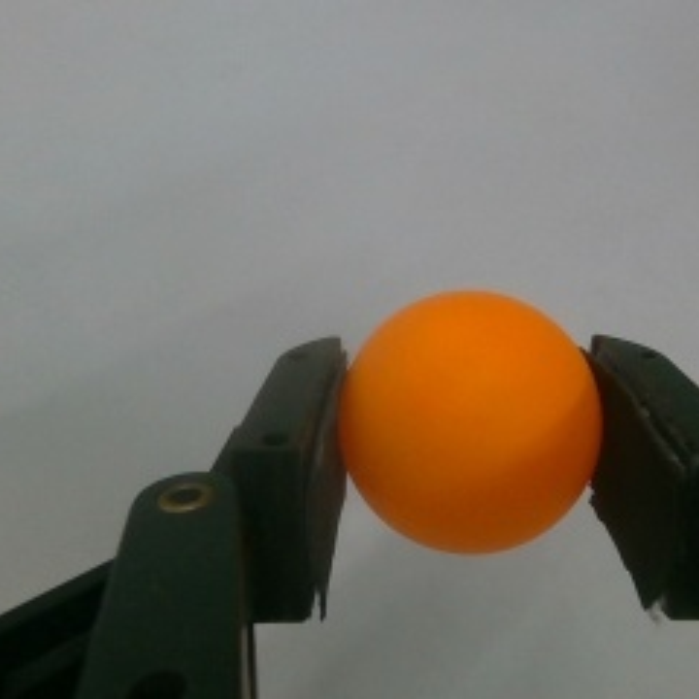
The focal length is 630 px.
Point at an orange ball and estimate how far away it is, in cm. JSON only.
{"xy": [470, 409], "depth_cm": 7.1}
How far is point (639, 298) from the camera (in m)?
0.247
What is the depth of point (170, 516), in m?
0.064
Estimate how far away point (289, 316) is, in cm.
20.7
